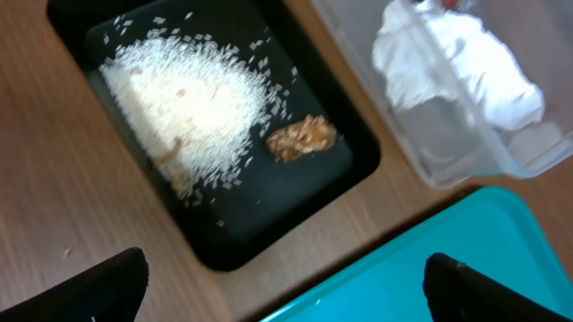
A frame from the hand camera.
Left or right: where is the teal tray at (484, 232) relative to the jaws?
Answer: Right
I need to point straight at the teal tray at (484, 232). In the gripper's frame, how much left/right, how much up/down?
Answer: Right: 0.214 metres and down: 0.134 metres
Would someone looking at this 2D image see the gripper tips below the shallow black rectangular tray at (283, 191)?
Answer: Yes
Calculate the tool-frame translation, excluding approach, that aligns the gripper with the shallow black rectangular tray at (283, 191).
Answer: Left: 0.004 metres and down: 0.076 metres
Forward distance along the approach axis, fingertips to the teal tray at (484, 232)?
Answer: 0.178 metres
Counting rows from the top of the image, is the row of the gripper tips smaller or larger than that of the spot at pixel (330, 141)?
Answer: Larger
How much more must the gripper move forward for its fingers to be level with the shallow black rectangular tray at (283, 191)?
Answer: 0.168 metres
